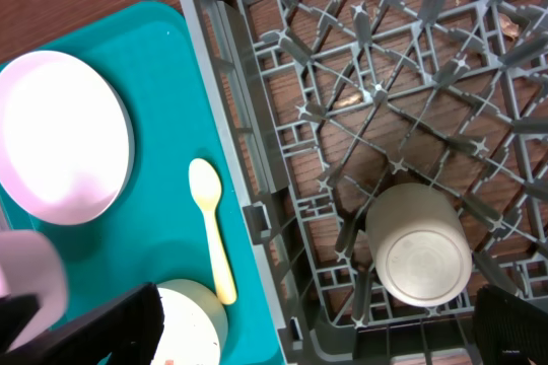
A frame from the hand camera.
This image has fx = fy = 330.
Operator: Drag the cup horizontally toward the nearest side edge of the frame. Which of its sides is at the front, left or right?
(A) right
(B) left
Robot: A
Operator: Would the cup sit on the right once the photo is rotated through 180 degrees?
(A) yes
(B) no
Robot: B
